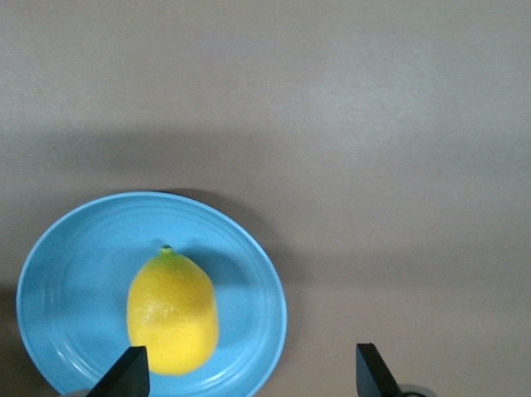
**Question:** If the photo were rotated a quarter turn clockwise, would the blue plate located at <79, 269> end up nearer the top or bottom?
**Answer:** Top

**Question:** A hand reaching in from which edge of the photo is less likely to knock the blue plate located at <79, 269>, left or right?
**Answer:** Right

